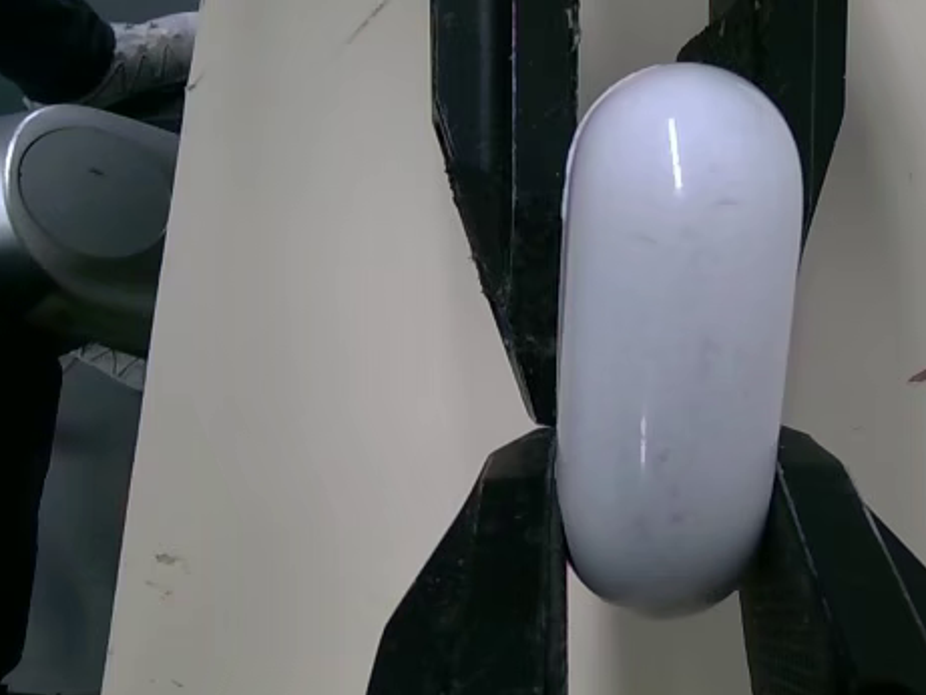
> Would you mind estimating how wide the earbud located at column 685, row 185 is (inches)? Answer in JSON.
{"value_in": 0.8}
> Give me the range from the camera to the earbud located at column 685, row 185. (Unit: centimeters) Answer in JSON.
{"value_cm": 6.6}
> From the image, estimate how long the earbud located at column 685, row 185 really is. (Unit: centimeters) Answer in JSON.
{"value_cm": 5.2}
